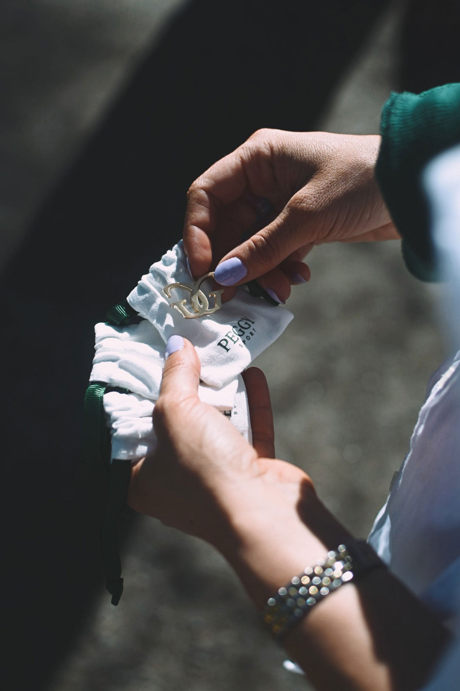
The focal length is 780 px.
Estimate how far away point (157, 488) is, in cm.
43.4
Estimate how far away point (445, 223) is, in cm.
34.5
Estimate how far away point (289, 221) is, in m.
0.521
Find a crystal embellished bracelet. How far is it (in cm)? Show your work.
Position in the image: (317, 584)
Opposite edges: (265, 623), (369, 545)
Apparent span = sqrt((369 - 265)**2 + (623 - 545)**2) = 130 px
Real span ~ 6.0 cm
Depth = focal length * real span / apparent span = 780 * 6.0 / 130 = 36.0 cm
